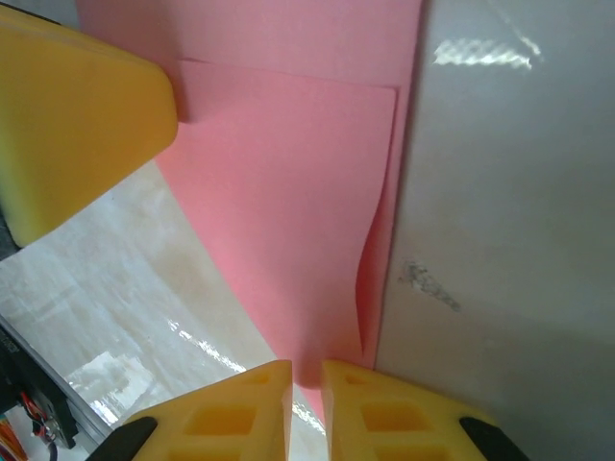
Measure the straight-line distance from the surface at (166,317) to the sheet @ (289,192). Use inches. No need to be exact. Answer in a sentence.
The actual distance between the surface at (166,317) and the sheet @ (289,192) is close to 3 inches.

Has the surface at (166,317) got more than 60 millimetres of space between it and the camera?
Yes.

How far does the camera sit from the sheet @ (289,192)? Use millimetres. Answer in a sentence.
Relative to the camera, the sheet @ (289,192) sits at a depth of 76 millimetres.

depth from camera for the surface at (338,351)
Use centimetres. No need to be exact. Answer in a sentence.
The estimated depth of the surface at (338,351) from the camera is 8 centimetres.

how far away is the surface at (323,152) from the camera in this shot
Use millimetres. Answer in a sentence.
The surface at (323,152) has a depth from the camera of 68 millimetres.

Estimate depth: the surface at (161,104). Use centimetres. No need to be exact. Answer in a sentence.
Relative to the camera, the surface at (161,104) sits at a depth of 8 centimetres.

